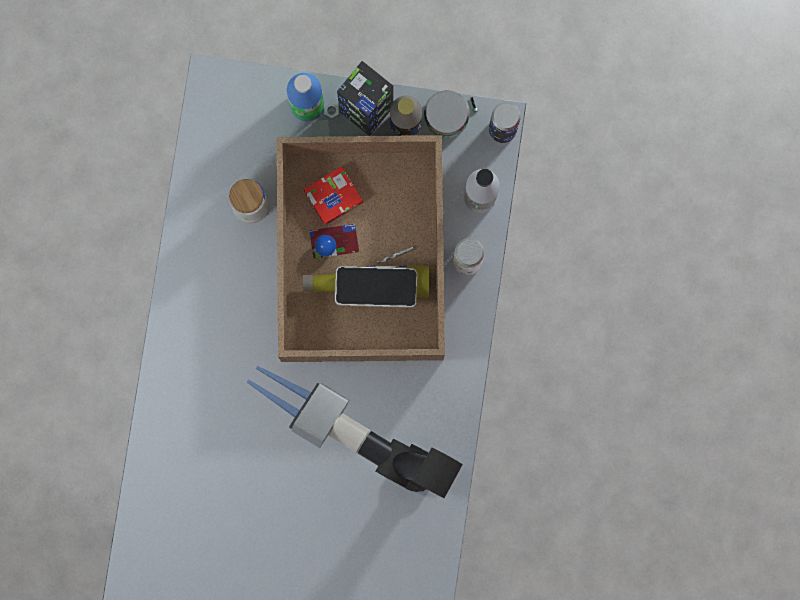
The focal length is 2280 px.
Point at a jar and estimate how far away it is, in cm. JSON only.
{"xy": [248, 201], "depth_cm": 411.4}
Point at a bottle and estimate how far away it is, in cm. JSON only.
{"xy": [405, 116], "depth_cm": 412.2}
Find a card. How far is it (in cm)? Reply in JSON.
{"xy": [341, 239], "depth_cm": 423.9}
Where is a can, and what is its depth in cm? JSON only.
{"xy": [468, 256], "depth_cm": 410.5}
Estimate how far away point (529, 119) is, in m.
5.178
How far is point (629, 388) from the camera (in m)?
5.112
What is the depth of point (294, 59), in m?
5.192
